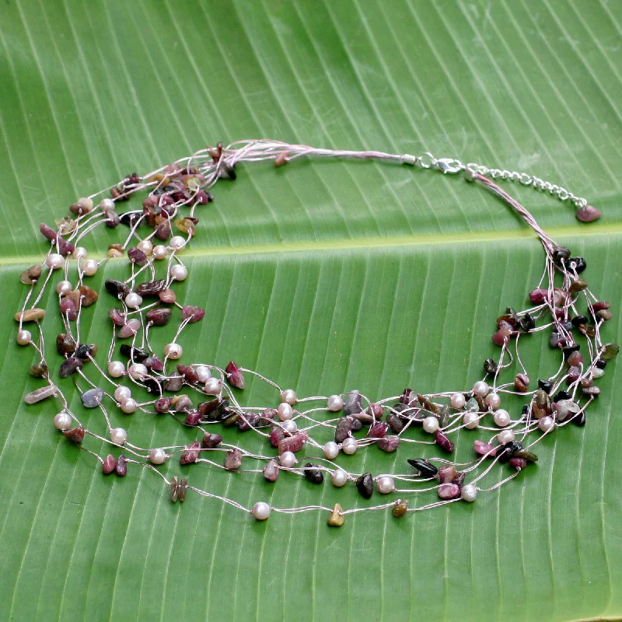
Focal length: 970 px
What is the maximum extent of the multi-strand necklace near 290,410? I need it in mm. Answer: About 185 mm.
